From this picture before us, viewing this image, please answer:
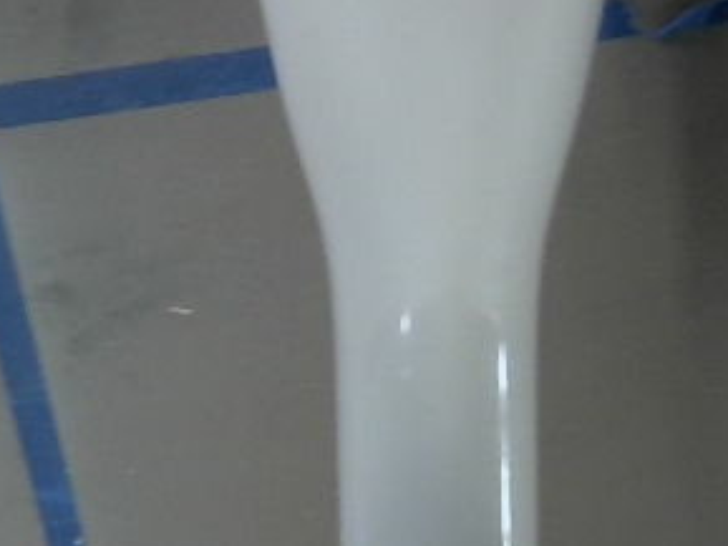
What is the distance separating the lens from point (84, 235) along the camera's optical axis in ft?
0.901

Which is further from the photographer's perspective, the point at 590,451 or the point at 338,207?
the point at 590,451

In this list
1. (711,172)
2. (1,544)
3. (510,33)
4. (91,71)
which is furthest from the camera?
(1,544)

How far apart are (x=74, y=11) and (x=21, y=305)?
73mm

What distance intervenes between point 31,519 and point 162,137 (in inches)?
4.39

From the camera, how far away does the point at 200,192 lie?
0.897 feet

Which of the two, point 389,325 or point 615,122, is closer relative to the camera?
point 389,325

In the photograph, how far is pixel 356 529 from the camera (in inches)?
5.45

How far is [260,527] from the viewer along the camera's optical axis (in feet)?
1.027

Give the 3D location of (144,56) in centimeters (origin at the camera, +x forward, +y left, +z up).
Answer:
(25.9, 4.9, 4.8)

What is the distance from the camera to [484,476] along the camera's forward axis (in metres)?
0.135

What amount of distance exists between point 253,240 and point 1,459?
88 mm

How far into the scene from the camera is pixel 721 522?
0.328 m

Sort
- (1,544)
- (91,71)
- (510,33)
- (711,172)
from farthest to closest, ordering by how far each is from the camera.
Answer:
(1,544), (711,172), (91,71), (510,33)

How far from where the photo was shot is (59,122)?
0.263m

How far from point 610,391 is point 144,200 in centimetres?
13.0

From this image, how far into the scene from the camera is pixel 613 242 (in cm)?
28.9

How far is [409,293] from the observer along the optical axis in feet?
0.433

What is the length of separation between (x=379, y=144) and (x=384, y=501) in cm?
4.1

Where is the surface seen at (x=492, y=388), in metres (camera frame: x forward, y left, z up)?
(0.135, -0.015, -0.013)

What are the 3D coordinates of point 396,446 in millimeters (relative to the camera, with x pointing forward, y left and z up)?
(134, -4, -20)

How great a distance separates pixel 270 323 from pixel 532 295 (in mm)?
155

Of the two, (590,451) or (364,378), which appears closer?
(364,378)
